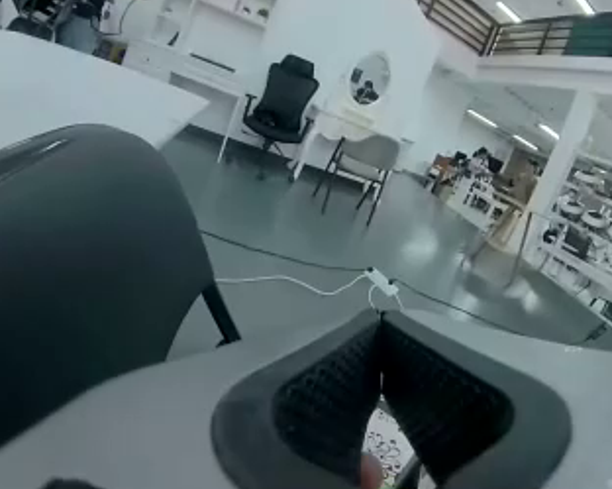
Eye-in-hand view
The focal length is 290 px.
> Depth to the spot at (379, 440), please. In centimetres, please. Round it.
44
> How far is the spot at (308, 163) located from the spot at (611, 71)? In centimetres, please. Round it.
376
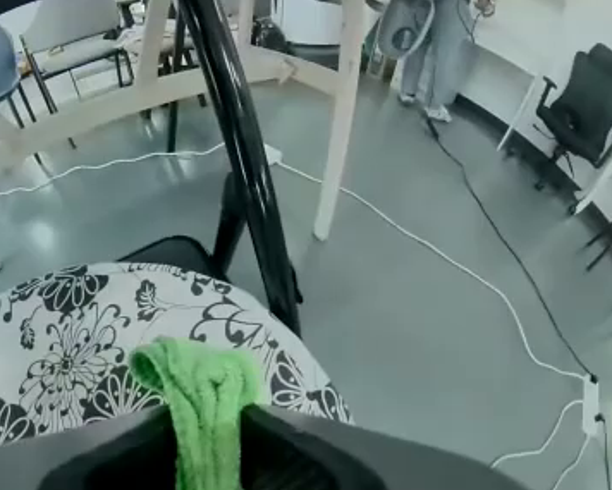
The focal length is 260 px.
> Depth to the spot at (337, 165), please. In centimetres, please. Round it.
67
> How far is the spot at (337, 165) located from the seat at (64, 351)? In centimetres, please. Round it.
67
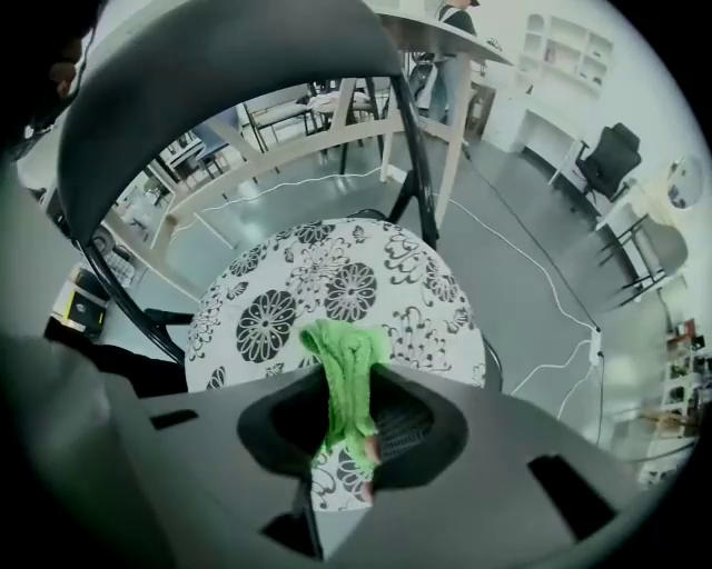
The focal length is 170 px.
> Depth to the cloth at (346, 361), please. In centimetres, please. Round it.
10
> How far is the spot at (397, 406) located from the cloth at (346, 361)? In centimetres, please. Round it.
4
